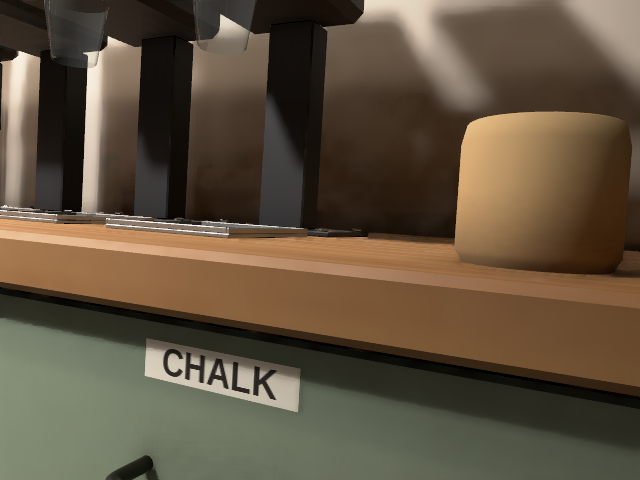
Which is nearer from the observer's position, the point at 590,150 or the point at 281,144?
the point at 590,150

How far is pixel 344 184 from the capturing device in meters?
0.984

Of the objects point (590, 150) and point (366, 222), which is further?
point (366, 222)

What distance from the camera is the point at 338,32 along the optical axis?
986mm

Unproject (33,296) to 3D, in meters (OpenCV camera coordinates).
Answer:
(-0.206, 0.041, 0.398)

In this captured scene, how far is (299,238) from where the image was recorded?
1.768 feet

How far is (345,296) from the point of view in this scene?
26.6 centimetres

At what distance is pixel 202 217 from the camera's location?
1123mm

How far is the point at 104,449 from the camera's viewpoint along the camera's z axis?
1.200 ft

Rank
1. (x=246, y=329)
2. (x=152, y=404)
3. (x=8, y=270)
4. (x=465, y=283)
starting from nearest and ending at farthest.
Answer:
(x=465, y=283) < (x=246, y=329) < (x=152, y=404) < (x=8, y=270)

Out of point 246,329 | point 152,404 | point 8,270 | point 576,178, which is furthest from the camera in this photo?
point 8,270

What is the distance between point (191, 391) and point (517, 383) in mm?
188

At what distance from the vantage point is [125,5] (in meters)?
0.633

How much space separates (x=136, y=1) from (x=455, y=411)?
566 millimetres

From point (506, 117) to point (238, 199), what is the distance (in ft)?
2.694

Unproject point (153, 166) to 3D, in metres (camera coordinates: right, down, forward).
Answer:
(-0.225, -0.099, 0.748)

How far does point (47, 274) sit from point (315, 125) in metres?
0.384

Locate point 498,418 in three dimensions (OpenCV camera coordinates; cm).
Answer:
(8.2, 8.2, 25.5)

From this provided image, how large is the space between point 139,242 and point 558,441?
0.254 m

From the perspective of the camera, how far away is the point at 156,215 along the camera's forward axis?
74.7 cm

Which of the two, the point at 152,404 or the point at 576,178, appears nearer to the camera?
the point at 576,178

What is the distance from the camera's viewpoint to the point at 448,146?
0.902 meters

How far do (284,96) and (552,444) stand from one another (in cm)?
51.0
